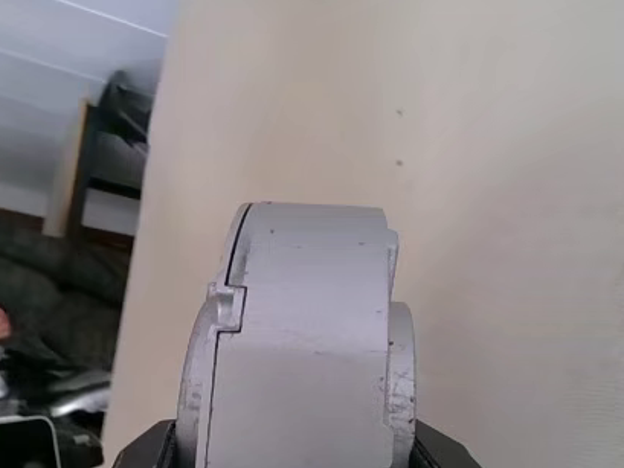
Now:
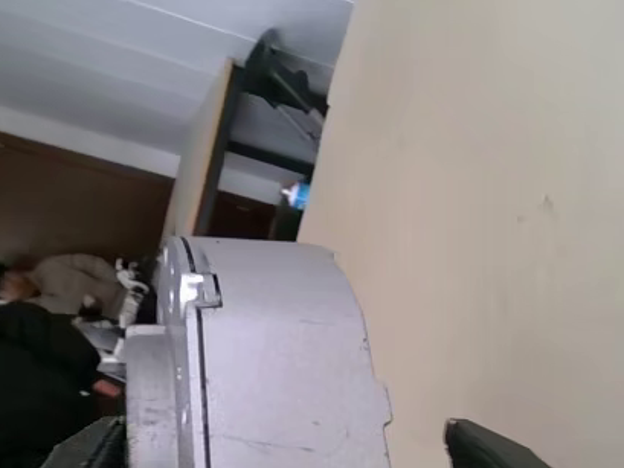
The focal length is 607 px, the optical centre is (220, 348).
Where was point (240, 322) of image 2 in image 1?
moved
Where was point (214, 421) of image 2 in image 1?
moved
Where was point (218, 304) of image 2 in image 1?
moved
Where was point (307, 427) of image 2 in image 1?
moved
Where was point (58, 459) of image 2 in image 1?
on the gripper
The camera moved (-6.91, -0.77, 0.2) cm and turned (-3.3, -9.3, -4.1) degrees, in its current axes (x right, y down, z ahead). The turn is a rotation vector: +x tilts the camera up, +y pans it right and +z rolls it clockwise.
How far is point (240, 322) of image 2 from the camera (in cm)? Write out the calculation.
Same point in image 1: it moved, so can't triangulate
Depth by eye ≈ 9.3 cm
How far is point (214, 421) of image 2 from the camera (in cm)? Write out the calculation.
Same point in image 1: it moved, so can't triangulate
Depth by eye ≈ 8.5 cm
